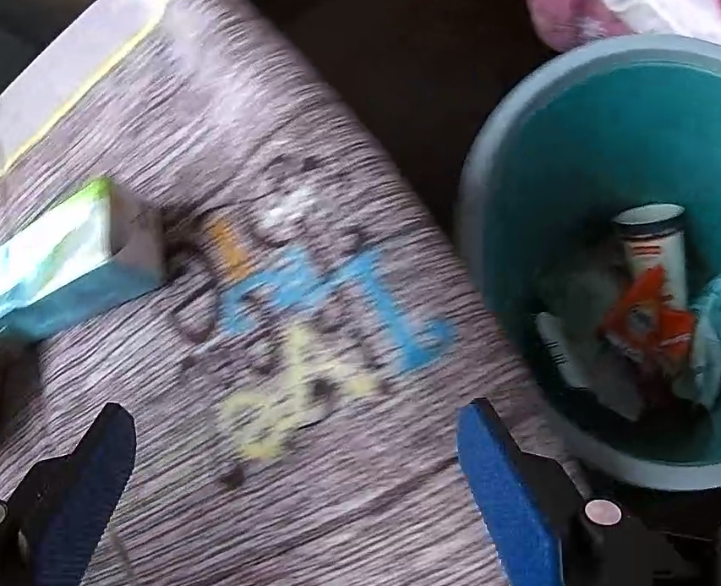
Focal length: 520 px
Relative to the camera, point <660, 336> sits at a depth of 34.1 cm.
The straight-line distance between point <319, 116> and point <301, 66> is 3.9 cm.
Along the camera's viewing axis, point <301, 66> is 24.8 cm out.
